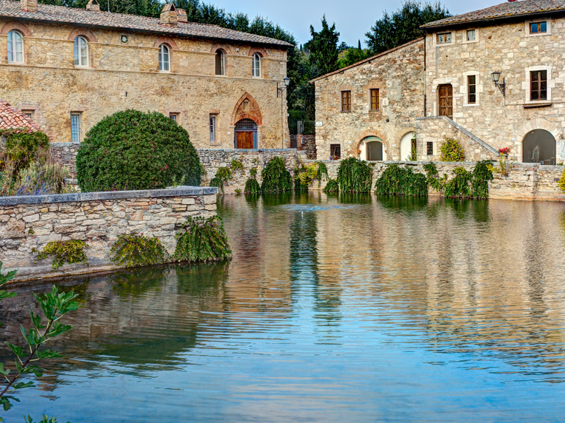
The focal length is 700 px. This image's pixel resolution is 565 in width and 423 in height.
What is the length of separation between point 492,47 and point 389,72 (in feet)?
17.3

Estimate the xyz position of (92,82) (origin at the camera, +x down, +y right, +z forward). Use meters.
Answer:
(-5.62, -8.24, 30.60)

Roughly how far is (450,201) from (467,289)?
14652 millimetres

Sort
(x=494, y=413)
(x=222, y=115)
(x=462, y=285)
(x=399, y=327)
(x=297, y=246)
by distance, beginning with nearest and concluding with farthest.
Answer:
(x=494, y=413)
(x=399, y=327)
(x=462, y=285)
(x=297, y=246)
(x=222, y=115)

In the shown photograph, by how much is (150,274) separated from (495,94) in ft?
73.7

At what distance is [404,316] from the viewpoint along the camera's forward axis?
8573 millimetres

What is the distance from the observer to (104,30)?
3077 cm

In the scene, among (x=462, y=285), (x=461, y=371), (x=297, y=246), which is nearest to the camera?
(x=461, y=371)

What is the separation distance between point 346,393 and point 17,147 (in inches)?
471

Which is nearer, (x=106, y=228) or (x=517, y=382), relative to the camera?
(x=517, y=382)

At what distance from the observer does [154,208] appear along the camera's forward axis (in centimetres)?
1212

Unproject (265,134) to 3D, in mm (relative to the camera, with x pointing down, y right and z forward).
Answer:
(-4031, -884, 36325)

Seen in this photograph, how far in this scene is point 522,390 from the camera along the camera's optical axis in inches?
235

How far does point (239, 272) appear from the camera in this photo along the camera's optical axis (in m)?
11.8

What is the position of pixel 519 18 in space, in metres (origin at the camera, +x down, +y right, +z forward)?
(-8.04, 9.83, 28.58)

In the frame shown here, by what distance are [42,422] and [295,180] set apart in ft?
88.8

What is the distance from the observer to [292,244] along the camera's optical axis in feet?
48.9

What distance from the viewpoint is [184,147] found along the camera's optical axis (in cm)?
1350

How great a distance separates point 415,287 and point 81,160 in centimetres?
681

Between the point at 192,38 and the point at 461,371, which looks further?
the point at 192,38

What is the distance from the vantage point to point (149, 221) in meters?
12.1

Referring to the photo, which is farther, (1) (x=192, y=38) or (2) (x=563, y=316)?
(1) (x=192, y=38)

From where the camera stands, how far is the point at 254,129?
36094 mm
